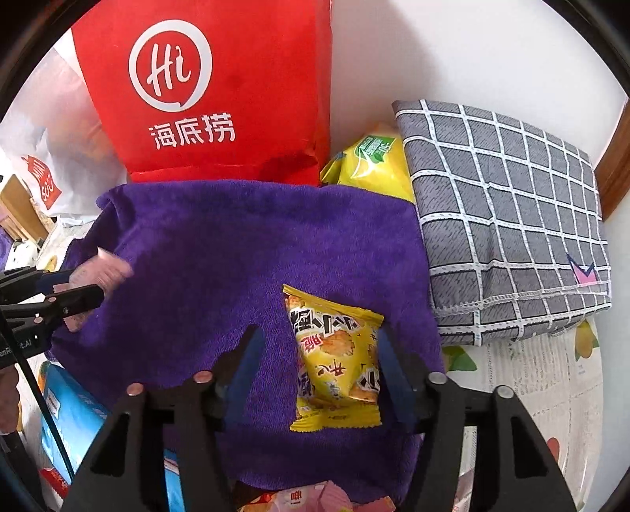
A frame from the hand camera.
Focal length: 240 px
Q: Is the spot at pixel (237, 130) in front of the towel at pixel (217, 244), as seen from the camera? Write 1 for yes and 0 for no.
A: 1
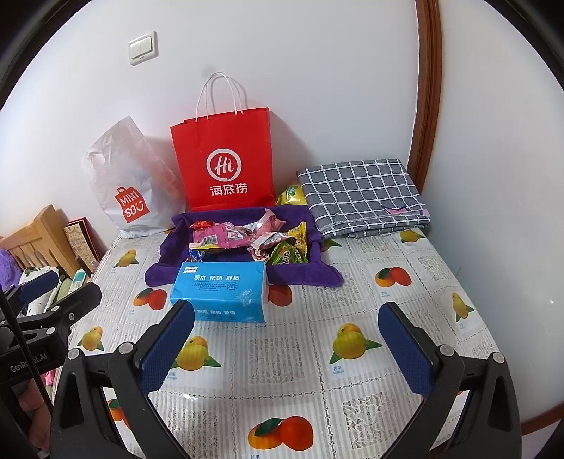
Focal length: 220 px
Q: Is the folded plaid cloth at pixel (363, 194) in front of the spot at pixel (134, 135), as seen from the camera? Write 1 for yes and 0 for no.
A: 0
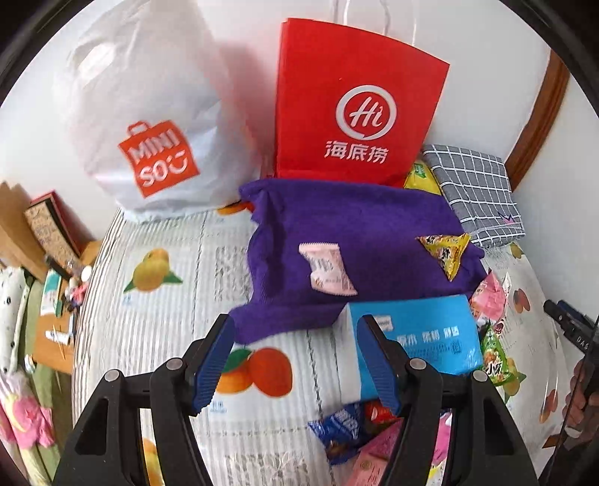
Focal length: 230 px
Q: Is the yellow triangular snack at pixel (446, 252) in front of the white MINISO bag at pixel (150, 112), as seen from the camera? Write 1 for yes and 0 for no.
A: 0
